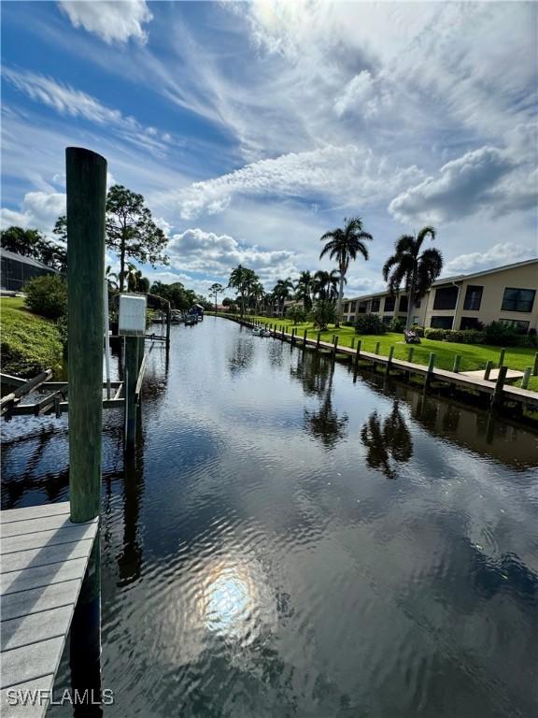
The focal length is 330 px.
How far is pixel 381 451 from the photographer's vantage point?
9.64 m

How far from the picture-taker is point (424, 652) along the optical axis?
394cm

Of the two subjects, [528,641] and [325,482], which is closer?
[528,641]

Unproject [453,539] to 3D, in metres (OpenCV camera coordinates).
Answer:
(3.28, 3.21, 5.94)

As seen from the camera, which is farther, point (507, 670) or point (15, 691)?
point (507, 670)

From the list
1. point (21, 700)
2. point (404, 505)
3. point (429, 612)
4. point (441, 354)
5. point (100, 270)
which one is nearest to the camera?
point (21, 700)

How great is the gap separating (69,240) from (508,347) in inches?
1473

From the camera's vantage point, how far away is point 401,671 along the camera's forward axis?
12.3 feet

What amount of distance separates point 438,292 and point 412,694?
41.6 meters

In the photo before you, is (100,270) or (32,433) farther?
(32,433)

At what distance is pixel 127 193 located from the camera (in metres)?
39.5

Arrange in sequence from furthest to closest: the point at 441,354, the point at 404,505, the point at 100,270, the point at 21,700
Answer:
the point at 441,354
the point at 404,505
the point at 100,270
the point at 21,700

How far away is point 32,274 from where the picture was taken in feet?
134

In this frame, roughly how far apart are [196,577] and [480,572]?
4364 millimetres

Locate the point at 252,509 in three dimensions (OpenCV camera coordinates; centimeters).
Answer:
(-31, 286, 635)

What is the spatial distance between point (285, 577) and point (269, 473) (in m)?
2.98

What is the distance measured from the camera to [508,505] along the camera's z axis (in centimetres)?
720

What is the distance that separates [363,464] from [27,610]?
7.62 metres

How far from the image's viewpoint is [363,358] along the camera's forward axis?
82.4 feet

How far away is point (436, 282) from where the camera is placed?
3822cm

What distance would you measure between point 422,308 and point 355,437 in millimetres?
37412

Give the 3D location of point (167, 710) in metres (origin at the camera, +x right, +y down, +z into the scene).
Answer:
(-0.97, 3.38, 3.21)

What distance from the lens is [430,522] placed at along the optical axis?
643 cm
